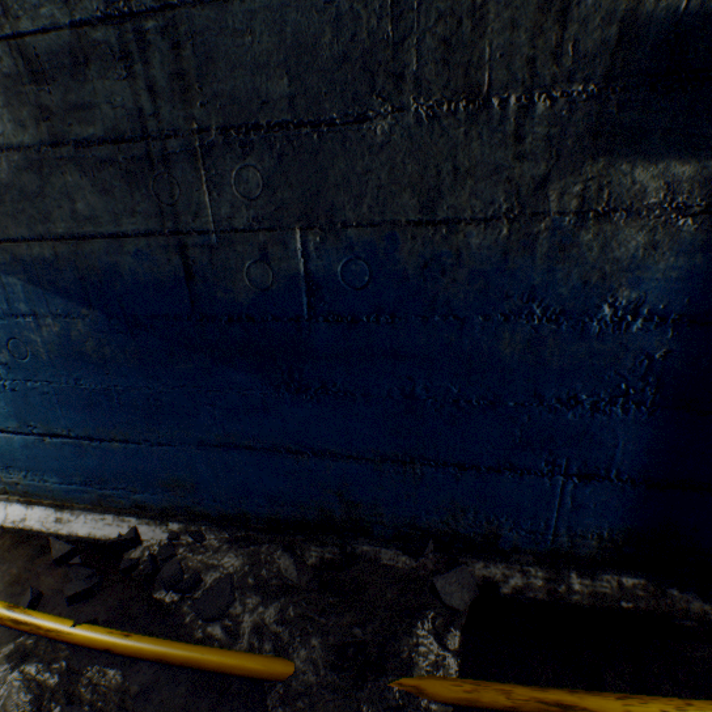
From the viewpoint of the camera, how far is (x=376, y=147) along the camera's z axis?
1354mm

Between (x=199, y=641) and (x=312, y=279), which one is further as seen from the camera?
(x=199, y=641)

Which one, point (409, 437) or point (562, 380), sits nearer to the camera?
point (562, 380)

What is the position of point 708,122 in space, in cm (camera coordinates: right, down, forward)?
(97, -64, 118)

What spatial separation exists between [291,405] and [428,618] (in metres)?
1.03

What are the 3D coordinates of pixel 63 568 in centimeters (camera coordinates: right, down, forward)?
(-150, 109, 211)

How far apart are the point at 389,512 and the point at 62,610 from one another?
5.16 ft

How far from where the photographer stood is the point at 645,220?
130 centimetres

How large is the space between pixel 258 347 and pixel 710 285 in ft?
5.12

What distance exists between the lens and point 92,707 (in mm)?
1489

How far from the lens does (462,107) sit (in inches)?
50.0

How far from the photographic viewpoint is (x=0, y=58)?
145cm

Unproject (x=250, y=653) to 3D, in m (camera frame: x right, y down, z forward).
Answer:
(-0.41, 1.17, 1.62)

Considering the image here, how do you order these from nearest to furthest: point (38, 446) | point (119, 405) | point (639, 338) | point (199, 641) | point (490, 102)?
1. point (490, 102)
2. point (639, 338)
3. point (199, 641)
4. point (119, 405)
5. point (38, 446)

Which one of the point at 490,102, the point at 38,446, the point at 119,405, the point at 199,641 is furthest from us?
the point at 38,446

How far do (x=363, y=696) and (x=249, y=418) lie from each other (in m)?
1.12

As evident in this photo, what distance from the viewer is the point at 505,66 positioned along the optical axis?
3.98 feet

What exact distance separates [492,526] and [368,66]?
1805 millimetres

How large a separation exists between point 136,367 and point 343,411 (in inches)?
37.9

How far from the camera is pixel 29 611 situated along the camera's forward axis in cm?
182

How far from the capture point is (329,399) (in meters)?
1.75

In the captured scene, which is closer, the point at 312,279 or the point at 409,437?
the point at 312,279

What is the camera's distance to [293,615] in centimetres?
172
